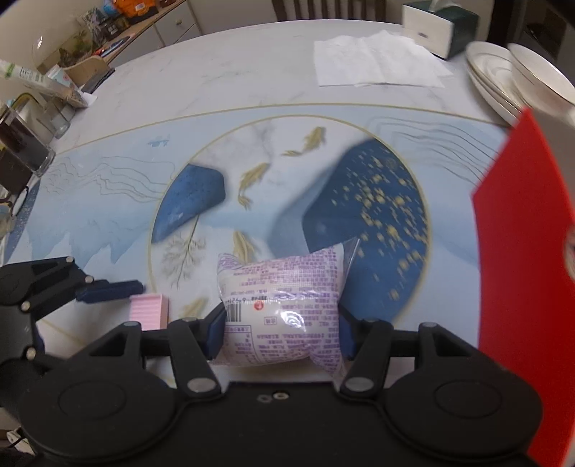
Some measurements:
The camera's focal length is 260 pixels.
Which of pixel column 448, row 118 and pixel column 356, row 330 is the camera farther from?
Pixel column 448, row 118
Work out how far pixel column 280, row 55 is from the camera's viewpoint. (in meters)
0.33 meters
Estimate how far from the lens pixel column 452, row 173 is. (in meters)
0.21 meters
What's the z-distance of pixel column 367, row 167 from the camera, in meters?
0.22 meters
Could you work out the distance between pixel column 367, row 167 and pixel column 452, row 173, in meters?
0.08 meters
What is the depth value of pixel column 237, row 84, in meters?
0.31 meters
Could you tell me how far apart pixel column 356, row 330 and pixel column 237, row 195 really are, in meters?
0.18 meters
